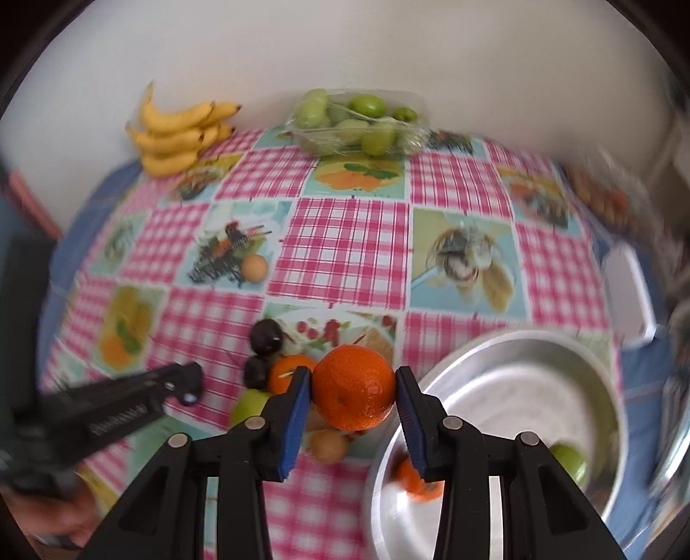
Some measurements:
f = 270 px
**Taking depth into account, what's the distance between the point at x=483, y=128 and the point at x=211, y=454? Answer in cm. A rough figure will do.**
49 cm

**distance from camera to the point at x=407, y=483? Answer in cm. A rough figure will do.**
14 cm

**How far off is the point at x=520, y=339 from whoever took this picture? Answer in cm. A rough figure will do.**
17 cm

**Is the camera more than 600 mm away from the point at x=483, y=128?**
No

